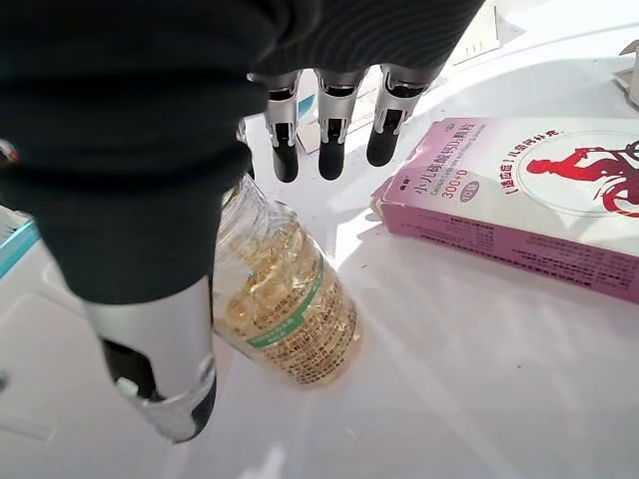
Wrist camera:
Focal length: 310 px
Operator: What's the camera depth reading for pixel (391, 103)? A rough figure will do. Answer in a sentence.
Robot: Pixel (391, 103) appears at a camera distance of 13cm.
